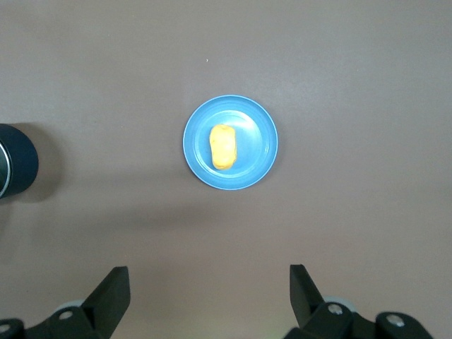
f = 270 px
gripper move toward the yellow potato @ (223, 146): Right: 0.6 cm, up: 6.3 cm, forward: 38.7 cm.
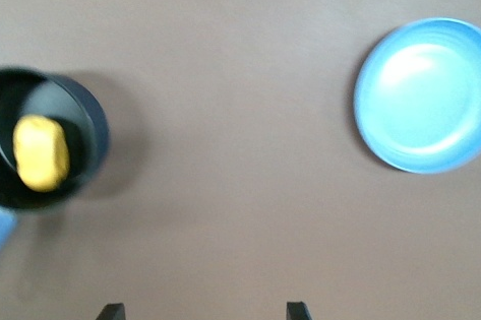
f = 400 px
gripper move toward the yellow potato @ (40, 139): Left: 21.9 cm, up: 6.5 cm, forward: 32.5 cm.
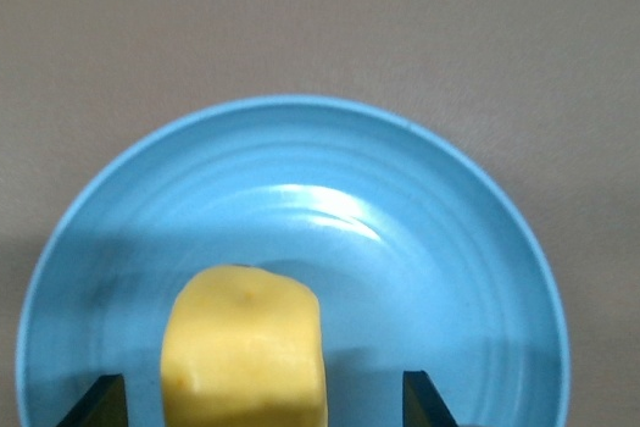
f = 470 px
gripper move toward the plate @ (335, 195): Right: 2.6 cm, up: 6.5 cm, forward: 2.9 cm.
